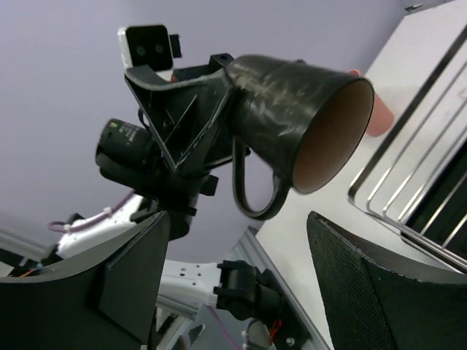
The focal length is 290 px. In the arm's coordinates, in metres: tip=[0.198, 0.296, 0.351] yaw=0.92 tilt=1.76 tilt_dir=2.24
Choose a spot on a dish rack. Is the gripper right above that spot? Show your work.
Dish rack: at (411, 187)
Spot straight below the gripper: right of the image
Gap right in the image ≈ 0.041 m (measured parallel to the ground, though from here the point appears left of the landing spot)
Gap up in the image ≈ 0.269 m
Image right, in the arm's axes = (cos(yaw), sin(yaw)) = (cos(0.92), sin(0.92)) = (0.606, 0.796)
Image up, in the arm's axes = (-sin(yaw), cos(yaw)) = (-0.796, 0.606)
Move = gap right × image right + gap up × image up = 0.041 × (0.606, 0.796) + 0.269 × (-0.796, 0.606) = (-0.189, 0.196) m
Target = tip + move = (0.198, 0.296) + (-0.189, 0.196) = (0.009, 0.492) m
Length of the move = √((-0.189)² + 0.196²) = 0.272 m
Lined up (within 0.02 m)? 0.272 ≥ 0.02, so no
